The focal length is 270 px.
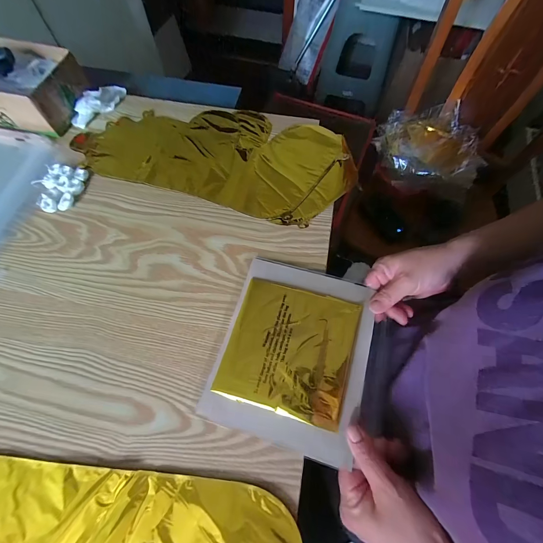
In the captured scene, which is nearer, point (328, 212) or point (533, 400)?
point (533, 400)

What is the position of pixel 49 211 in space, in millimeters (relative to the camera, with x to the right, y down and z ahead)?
(-327, -89, 397)

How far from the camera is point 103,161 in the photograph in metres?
0.44

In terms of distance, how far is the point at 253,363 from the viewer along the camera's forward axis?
29.8 cm

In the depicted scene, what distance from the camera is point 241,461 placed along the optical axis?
27.1 centimetres

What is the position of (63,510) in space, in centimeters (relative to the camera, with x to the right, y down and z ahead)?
(-19.4, 22.3, 25.1)

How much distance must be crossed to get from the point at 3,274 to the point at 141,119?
32.9 centimetres

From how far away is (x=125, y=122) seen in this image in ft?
1.58

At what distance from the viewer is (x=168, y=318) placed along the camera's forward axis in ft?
1.09

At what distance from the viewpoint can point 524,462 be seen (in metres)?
0.15

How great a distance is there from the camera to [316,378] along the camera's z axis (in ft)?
0.95

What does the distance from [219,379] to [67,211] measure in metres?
0.34

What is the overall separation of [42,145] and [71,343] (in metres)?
0.35

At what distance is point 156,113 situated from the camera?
492 mm

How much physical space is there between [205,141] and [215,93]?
216 millimetres

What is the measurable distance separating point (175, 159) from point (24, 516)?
45.6 cm

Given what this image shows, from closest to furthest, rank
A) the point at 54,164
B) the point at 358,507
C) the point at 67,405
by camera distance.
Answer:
1. the point at 358,507
2. the point at 67,405
3. the point at 54,164

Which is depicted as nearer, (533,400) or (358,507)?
(533,400)

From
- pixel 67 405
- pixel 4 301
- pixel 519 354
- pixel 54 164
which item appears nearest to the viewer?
pixel 519 354

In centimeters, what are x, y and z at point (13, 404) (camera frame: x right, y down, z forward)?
(-28.0, 14.4, 29.3)

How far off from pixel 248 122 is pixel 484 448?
52.4cm

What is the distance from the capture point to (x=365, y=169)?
75.8cm

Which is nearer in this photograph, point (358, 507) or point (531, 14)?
point (358, 507)
